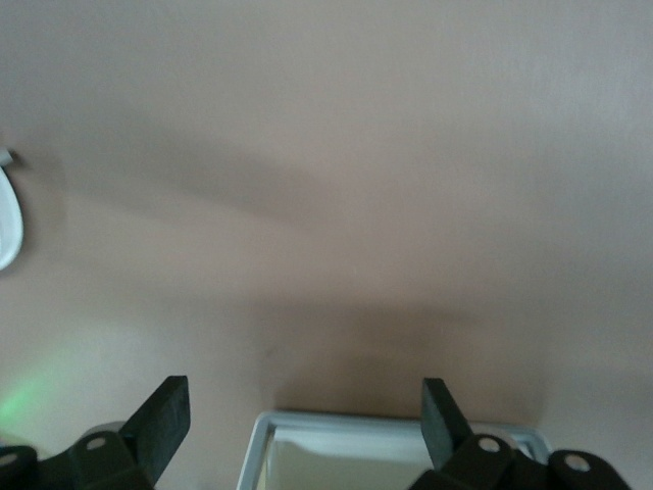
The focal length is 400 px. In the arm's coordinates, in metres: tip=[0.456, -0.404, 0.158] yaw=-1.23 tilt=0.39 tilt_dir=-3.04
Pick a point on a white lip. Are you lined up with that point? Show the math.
White lip: at (10, 209)
Spot straight below the gripper: (336, 234)
Error right in the image ~ -0.267 m
Error up in the image ~ 0.018 m
Image right, in the arm's axes = (cos(yaw), sin(yaw)) = (cos(-1.23), sin(-1.23)) = (0.334, -0.942)
Image up, in the arm's axes = (-sin(yaw), cos(yaw)) = (0.942, 0.334)
Move = error right * image right + error up * image up = -0.267 * (0.334, -0.942) + 0.018 * (0.942, 0.334) = (-0.072, 0.258) m
Goal = tip + move = (0.456, -0.404) + (-0.072, 0.258) = (0.384, -0.146) m
Distance to move = sqrt((-0.072)**2 + 0.258**2) = 0.268 m
Lined up (within 0.02 m)? 0.268 >= 0.02, so no
